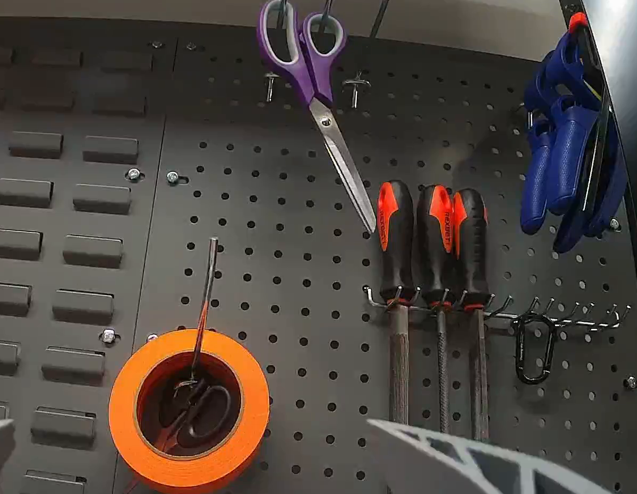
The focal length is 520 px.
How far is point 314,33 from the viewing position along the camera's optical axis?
17.56 inches

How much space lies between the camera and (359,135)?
513 millimetres

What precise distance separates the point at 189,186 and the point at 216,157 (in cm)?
3.9

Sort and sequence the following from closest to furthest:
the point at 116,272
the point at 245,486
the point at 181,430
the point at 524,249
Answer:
the point at 181,430 < the point at 245,486 < the point at 116,272 < the point at 524,249

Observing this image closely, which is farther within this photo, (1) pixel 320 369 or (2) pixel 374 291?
(2) pixel 374 291

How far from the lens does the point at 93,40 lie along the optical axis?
0.503m

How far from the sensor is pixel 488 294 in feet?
1.442

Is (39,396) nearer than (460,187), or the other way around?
(39,396)

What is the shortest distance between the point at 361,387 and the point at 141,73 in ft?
1.187

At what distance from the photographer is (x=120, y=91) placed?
486mm

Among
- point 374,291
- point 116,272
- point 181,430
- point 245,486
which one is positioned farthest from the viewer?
point 374,291

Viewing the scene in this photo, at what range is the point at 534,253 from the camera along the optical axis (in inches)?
19.87

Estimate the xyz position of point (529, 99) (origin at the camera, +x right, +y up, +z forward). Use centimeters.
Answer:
(19.1, 13.2, 49.6)

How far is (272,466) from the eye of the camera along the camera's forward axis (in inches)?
15.42

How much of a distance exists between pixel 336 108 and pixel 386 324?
0.699 feet

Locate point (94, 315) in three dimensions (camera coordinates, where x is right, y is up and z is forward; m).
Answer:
(-0.183, -0.056, 0.405)

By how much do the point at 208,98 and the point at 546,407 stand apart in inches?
16.11

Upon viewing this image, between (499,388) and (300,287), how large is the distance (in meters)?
0.185

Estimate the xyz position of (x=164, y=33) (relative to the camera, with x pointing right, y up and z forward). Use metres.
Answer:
(-0.151, 0.223, 0.520)

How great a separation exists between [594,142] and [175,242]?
0.338 m

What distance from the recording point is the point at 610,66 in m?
0.356

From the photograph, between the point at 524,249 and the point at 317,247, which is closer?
the point at 317,247

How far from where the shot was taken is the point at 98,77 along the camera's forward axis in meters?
0.488
